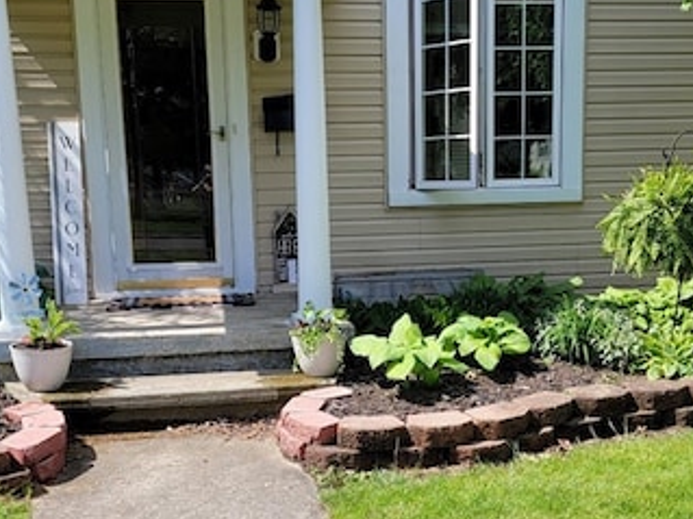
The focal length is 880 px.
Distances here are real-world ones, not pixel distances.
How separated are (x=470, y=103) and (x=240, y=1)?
1.72 metres

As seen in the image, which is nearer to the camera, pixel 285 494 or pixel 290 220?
pixel 285 494

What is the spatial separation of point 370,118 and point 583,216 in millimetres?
1846

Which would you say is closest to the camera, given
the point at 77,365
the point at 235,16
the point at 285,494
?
the point at 285,494

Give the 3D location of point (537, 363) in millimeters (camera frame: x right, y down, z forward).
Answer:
(1099, 601, 4996)

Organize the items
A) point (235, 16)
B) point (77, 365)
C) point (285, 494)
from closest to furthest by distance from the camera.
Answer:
point (285, 494), point (77, 365), point (235, 16)

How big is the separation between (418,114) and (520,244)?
1279 millimetres

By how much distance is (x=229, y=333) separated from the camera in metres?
5.19

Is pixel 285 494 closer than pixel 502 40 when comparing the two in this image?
Yes

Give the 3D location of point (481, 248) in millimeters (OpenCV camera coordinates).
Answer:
(1043, -77, 6795)

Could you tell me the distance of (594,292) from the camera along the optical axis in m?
6.90

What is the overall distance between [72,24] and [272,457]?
357 centimetres

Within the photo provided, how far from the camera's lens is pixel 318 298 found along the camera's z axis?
518cm

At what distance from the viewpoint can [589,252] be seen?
22.8 feet

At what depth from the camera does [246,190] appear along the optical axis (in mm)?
6340

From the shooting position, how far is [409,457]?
400cm

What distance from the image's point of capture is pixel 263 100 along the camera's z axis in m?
6.45

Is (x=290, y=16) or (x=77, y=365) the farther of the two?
(x=290, y=16)

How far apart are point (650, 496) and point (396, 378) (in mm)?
1463

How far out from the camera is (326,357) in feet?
15.8

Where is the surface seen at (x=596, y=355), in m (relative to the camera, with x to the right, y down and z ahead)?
(1.44, 0.55, 5.01)

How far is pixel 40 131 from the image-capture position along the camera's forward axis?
6316 millimetres

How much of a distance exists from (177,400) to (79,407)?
1.63 feet
